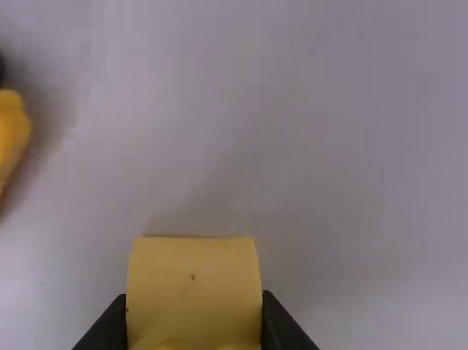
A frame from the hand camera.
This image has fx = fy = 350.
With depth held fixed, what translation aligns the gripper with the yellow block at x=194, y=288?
Just 0.0 centimeters right and 1.7 centimeters up.
